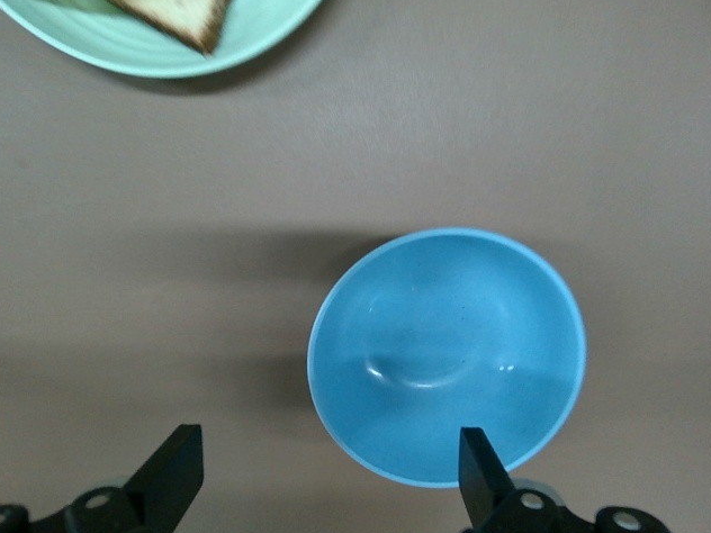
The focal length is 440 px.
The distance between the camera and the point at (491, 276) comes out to 23 cm.
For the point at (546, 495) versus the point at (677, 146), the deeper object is the point at (677, 146).
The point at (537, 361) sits 24 cm from the camera.
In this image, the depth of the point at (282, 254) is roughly 25 cm.
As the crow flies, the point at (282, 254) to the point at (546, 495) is 18 cm.
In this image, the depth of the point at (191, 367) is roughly 27 cm.
